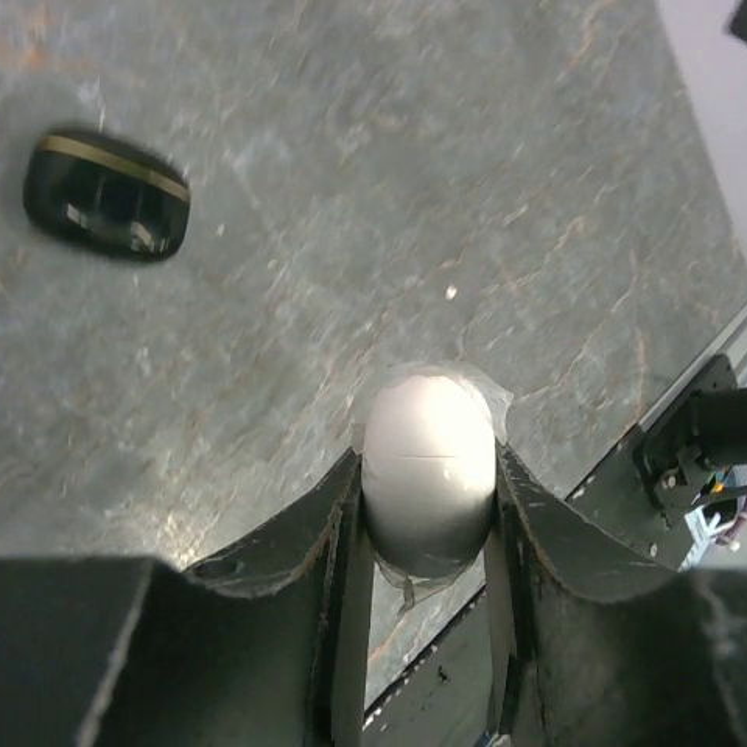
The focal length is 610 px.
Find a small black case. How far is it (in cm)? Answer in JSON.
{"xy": [98, 193], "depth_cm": 20.9}
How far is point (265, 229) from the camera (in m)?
0.277
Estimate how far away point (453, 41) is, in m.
0.393
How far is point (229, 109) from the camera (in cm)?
27.5
